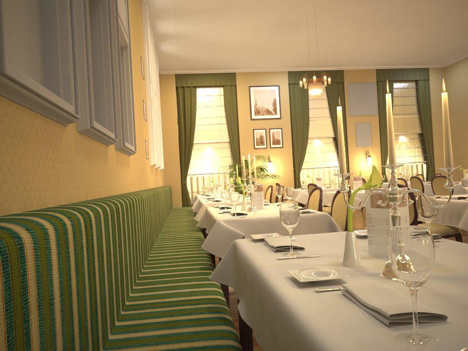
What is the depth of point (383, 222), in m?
1.597
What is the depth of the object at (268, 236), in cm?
226.0
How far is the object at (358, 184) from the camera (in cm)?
731.4
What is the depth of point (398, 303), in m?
1.022
